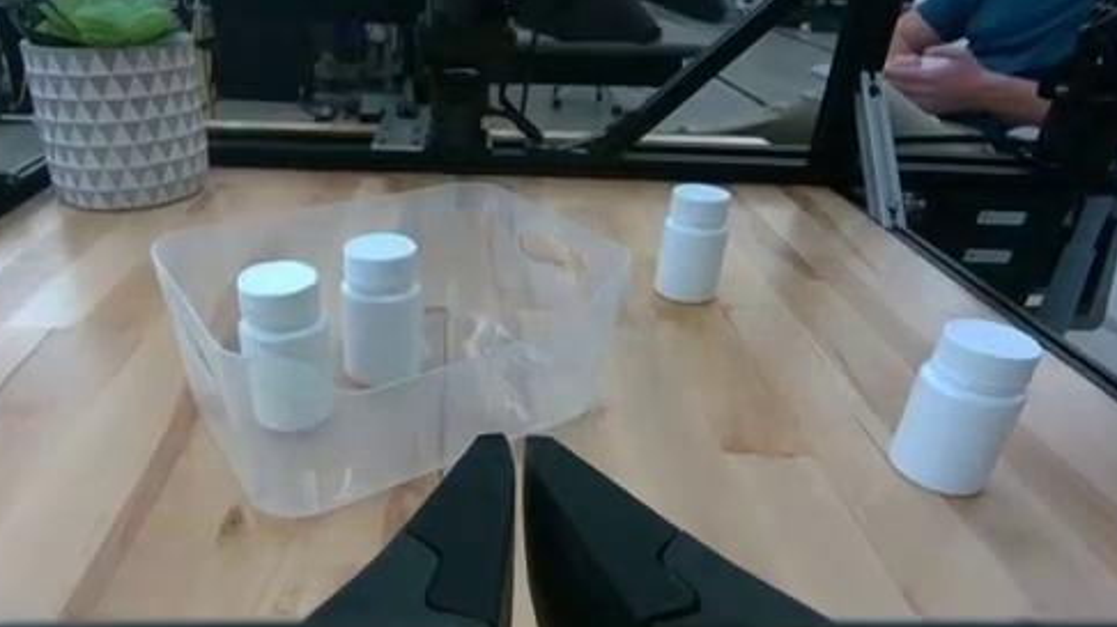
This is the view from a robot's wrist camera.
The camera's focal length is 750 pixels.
Hey, how wide's the white cap at <276, 285>?
Answer:
Roughly 3.3 cm.
How far apart are the white cap at <276, 285> and the bottle at <966, 400> in real space, point to point?
Answer:
About 29.7 cm apart.
How long is the bottle at <966, 400> please?
Answer:
7.8 cm.
